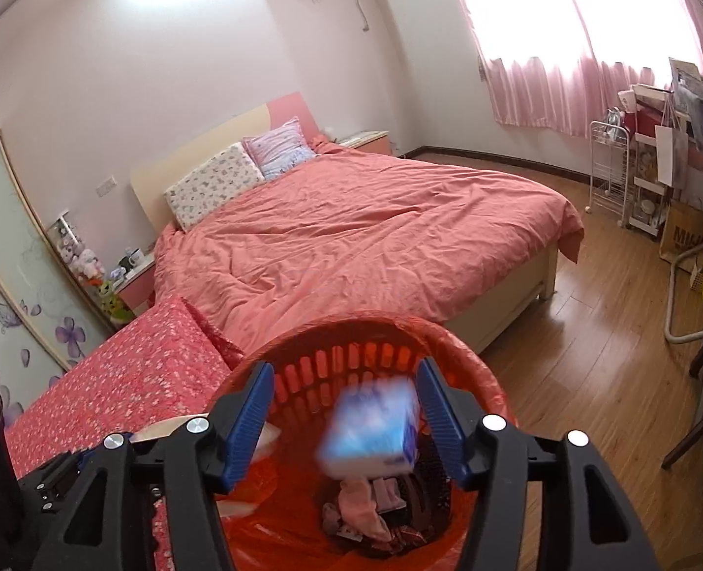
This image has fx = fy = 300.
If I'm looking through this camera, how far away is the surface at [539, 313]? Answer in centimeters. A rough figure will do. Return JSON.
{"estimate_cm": 102}

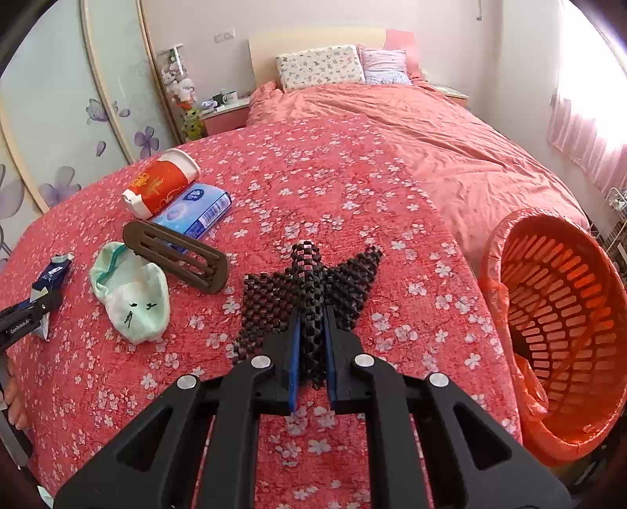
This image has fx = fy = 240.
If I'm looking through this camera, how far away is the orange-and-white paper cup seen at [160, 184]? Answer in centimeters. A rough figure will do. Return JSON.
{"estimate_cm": 21}

